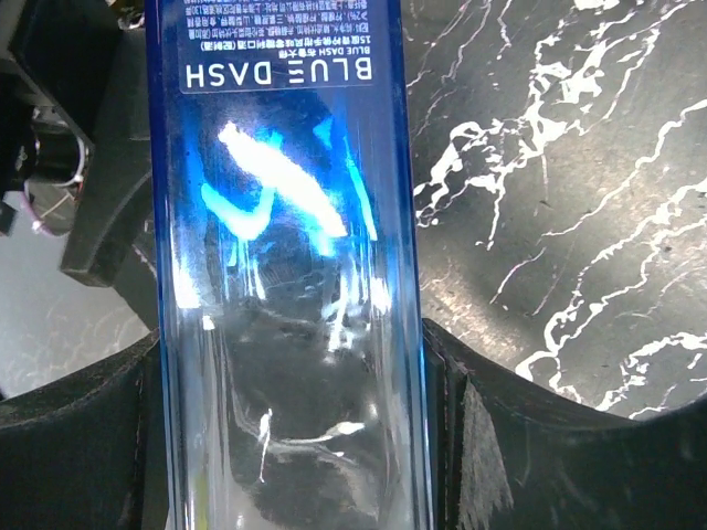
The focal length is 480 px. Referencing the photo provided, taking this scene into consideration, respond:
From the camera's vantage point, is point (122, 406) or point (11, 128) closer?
point (122, 406)

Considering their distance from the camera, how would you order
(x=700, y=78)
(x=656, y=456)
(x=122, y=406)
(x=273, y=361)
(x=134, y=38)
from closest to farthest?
(x=656, y=456) < (x=122, y=406) < (x=273, y=361) < (x=134, y=38) < (x=700, y=78)

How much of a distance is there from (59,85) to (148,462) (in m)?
0.120

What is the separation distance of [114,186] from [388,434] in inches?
4.80

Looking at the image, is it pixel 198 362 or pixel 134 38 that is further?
pixel 134 38

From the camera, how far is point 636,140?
1.012 ft

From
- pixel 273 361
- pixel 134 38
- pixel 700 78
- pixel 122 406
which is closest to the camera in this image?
pixel 122 406

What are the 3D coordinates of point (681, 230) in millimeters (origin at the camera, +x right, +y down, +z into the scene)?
(203, -22, 304)

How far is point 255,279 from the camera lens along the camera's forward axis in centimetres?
10.7

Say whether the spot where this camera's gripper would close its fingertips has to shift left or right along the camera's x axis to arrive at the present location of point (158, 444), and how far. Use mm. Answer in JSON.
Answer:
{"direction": "left", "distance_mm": 28}

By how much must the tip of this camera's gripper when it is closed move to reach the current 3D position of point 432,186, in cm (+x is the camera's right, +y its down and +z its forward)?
(7.3, -7.8, 21.0)

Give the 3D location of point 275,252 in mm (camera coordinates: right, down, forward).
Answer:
(-18, -3, 107)

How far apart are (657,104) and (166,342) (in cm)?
32.4

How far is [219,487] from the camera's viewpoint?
10.3 cm

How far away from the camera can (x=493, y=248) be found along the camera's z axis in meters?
0.347

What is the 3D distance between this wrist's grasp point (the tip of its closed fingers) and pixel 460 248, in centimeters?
22.9

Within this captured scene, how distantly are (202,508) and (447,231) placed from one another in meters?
0.286

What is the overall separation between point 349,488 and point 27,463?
0.216ft

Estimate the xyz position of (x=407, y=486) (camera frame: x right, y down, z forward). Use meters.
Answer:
(0.012, 0.049, 0.105)

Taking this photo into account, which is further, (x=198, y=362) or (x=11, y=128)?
(x=11, y=128)

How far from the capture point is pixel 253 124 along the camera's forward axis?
108 millimetres

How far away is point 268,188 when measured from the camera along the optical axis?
10.7 cm

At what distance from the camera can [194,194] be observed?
107 millimetres

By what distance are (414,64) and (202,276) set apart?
0.988 ft

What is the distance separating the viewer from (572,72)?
0.318 meters

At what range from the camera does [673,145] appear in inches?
11.88

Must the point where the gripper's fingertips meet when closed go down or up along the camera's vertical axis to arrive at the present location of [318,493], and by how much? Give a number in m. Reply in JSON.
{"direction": "down", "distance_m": 0.031}
